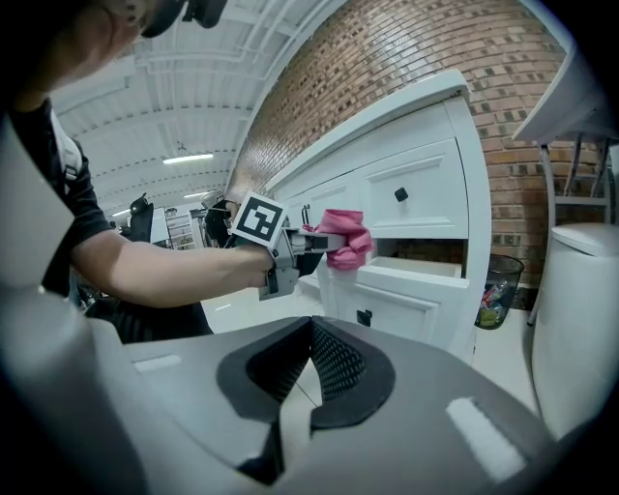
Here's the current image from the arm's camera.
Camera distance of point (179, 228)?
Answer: 465.6 cm.
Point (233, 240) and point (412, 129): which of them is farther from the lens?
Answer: Point (412, 129).
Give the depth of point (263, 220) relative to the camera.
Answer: 19.6 cm.
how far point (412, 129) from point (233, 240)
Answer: 45.9 cm.
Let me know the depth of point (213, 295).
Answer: 17.9 cm.
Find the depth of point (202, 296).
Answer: 17.0 cm.
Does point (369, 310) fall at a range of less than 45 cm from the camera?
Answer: Yes.
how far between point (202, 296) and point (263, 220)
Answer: 13.7 cm.
